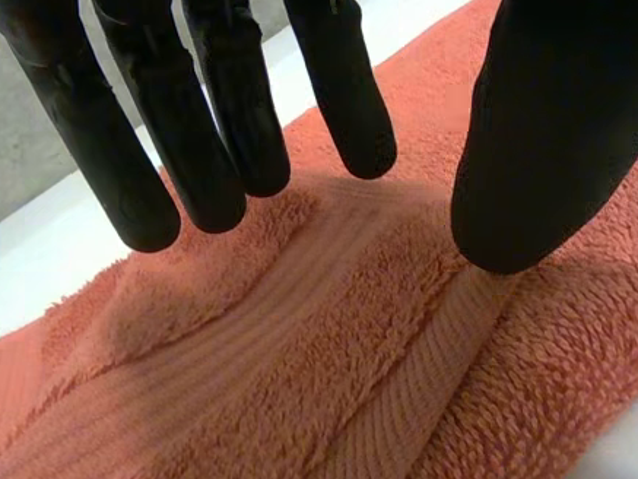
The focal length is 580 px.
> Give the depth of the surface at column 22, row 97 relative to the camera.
About 54.4 centimeters
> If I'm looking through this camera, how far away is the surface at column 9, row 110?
About 54.0 centimeters
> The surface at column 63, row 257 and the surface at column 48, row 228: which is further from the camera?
The surface at column 48, row 228
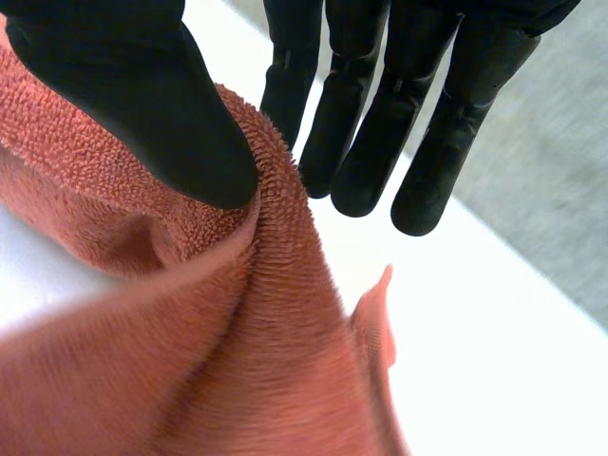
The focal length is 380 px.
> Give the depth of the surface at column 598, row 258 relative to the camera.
About 58.8 centimeters
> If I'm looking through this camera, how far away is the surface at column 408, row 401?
About 29.5 centimeters
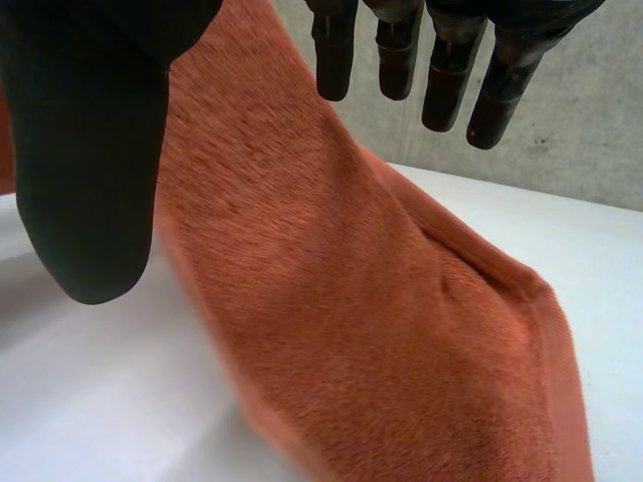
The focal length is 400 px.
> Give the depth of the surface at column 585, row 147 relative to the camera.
About 58.2 centimeters
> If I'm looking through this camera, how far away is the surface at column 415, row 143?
About 69.9 centimeters
